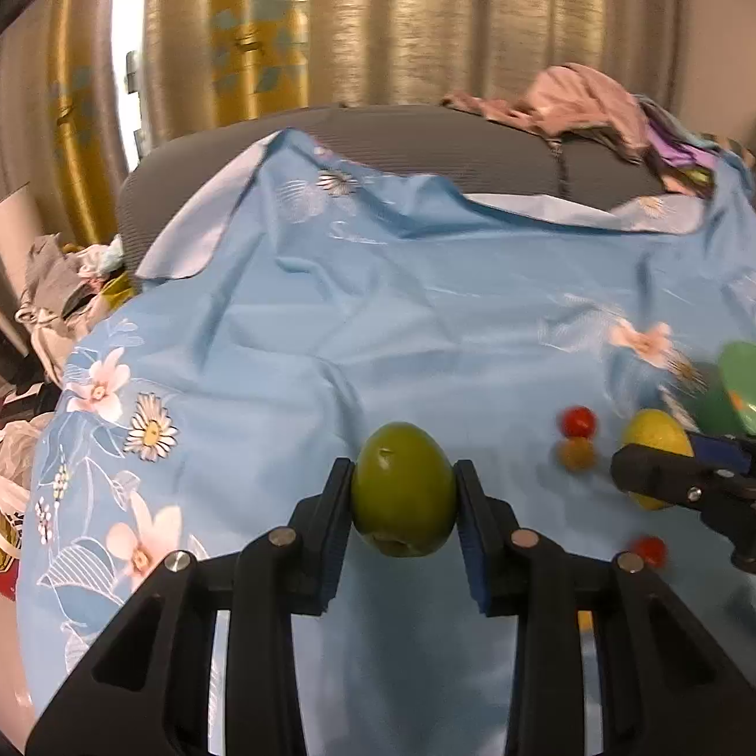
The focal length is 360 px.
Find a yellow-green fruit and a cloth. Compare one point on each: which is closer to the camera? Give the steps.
Yellow-green fruit: pixel (402, 478), depth ≈ 9.6 cm
Cloth: pixel (353, 298), depth ≈ 35.9 cm
Depths: 9.6 < 35.9
Answer: yellow-green fruit
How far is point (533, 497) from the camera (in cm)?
22.8
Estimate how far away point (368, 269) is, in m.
0.40
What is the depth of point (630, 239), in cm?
52.5
